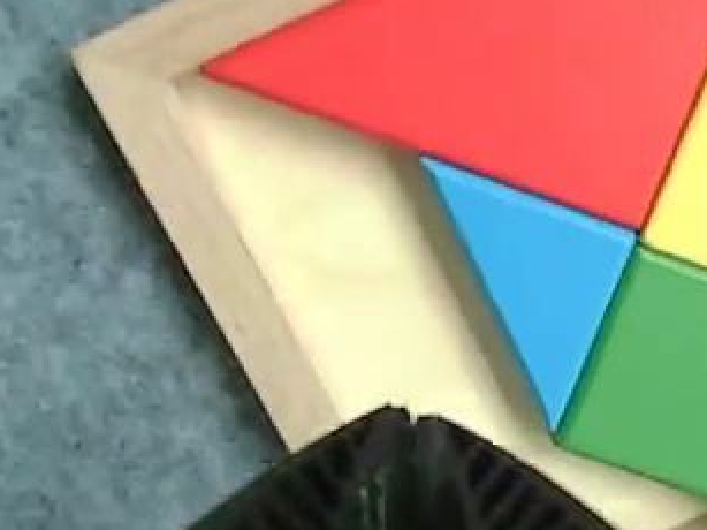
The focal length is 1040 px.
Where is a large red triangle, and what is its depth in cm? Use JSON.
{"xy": [549, 35], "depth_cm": 14.7}
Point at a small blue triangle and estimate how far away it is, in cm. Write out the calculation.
Position in the image: (544, 266)
Edges: (486, 294), (621, 228)
Size in the image = sqrt((621 - 486)**2 + (294 - 228)**2) = 150 px
Physical size ~ 2.2 cm
Depth = focal length * physical size / size in the image = 1040 * 2.2 / 150 = 15.3 cm
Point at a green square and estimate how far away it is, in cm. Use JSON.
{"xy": [698, 374], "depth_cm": 16.0}
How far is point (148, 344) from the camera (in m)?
0.163
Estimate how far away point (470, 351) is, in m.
0.165
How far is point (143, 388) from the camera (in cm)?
16.5
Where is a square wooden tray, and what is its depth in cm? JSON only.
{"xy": [316, 247], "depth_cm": 15.9}
